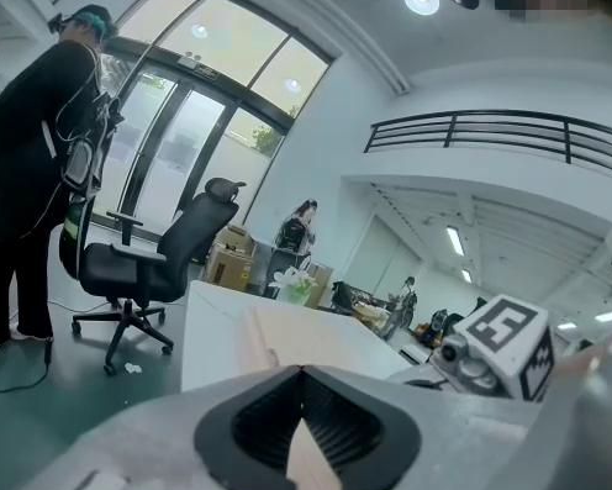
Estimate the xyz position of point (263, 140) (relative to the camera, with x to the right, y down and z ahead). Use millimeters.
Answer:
(-648, -1672, 2752)

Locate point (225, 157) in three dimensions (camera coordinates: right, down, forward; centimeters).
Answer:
(-118.0, -133.7, 255.5)

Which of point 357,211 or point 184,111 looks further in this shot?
point 357,211

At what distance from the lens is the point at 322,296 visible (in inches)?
142.51

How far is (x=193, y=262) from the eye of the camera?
2.391 m

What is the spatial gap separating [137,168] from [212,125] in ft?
3.973

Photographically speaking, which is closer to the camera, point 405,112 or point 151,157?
point 151,157

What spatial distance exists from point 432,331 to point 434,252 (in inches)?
89.30

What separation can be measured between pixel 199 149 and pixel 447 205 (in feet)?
12.559

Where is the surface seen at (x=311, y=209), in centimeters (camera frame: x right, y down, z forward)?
(7.1, -44.7, 231.6)

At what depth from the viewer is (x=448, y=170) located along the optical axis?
1.794 m

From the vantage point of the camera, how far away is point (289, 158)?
2811 millimetres

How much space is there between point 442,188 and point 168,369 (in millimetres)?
3159

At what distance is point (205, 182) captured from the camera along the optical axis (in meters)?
2.495

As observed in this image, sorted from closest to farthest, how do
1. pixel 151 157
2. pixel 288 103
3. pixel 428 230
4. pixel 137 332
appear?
pixel 137 332
pixel 151 157
pixel 288 103
pixel 428 230

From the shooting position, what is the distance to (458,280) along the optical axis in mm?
4113

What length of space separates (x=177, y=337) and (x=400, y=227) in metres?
4.739

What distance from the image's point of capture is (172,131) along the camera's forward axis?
207.5cm

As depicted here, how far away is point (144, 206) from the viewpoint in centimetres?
211.6

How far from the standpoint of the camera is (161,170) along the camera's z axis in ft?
7.009

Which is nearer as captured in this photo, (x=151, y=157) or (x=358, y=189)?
(x=151, y=157)

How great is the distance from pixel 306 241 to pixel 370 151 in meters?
2.230

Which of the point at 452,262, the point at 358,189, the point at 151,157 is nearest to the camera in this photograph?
the point at 151,157
